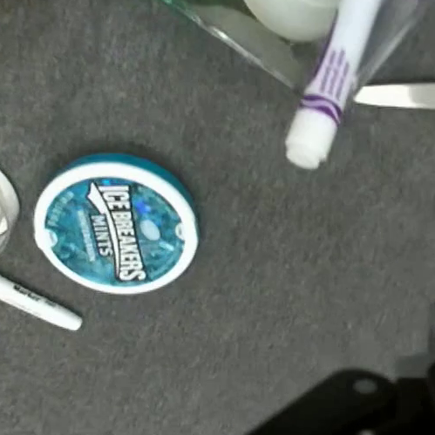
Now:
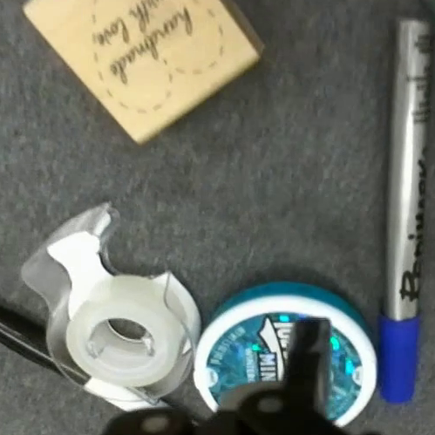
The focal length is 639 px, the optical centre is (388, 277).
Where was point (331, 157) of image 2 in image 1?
[115, 44]
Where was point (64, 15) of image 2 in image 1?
out of view
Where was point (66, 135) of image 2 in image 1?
out of view
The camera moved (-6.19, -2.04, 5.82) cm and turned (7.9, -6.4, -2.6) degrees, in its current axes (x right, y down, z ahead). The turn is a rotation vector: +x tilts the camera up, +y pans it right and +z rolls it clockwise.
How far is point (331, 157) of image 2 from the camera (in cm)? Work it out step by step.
In image 1: (115, 44)
Lens distortion: small
Corrected for the turn = (115, 44) rotated by (-7.9, 6.4, 2.6) degrees = (213, 137)
Parallax in x = 213 - 331 = -118 px
Pixels from centre = 213 - 388 = -175 px
Depth = (focal length · move right - pixels from centre · move ahead) / parallax = (639 · (-6.19) - (-175) · 5.82) / (-118) = (-3955.41 - (-1018.5)) / (-118) = -2936.91 / (-118) = 24.9 cm
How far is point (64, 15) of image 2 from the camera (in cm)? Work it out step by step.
In image 1: out of view, so can't triangulate
Depth by eye ≈ 19.4 cm
